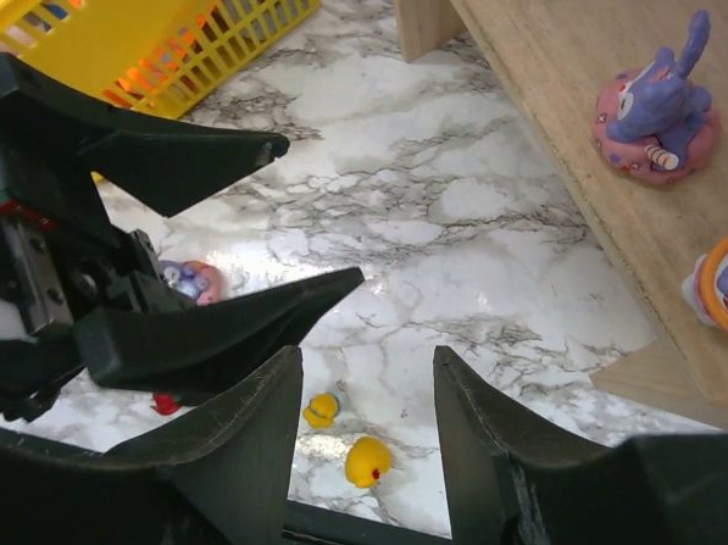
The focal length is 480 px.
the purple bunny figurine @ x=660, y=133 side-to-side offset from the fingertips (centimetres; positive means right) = +14
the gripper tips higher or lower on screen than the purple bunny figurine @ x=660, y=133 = lower
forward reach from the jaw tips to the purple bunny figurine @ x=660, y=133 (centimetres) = 13
